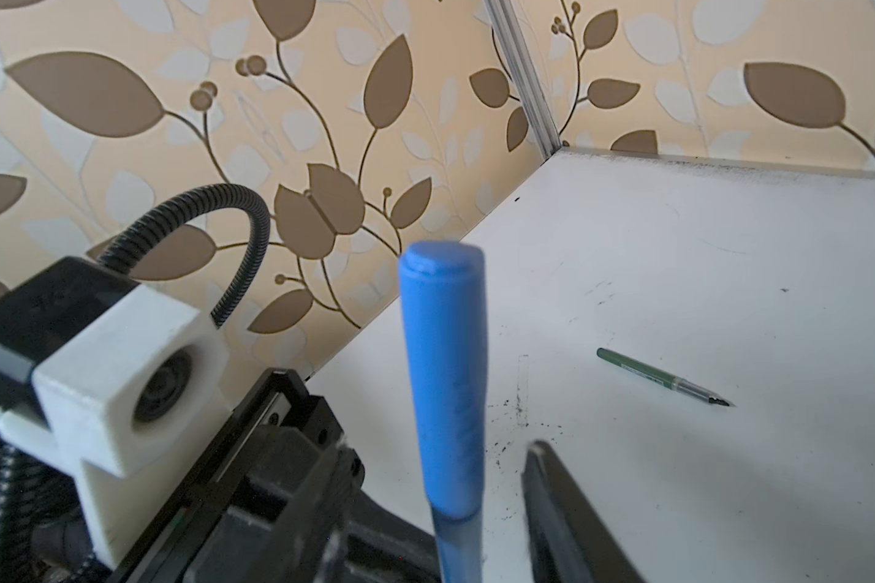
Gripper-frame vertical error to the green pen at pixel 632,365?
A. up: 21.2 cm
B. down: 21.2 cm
B.
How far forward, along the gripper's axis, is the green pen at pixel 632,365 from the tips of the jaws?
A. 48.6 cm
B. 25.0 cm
B.
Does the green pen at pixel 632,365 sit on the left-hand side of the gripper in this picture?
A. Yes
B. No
B.
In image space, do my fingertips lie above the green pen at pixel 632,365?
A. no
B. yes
A.
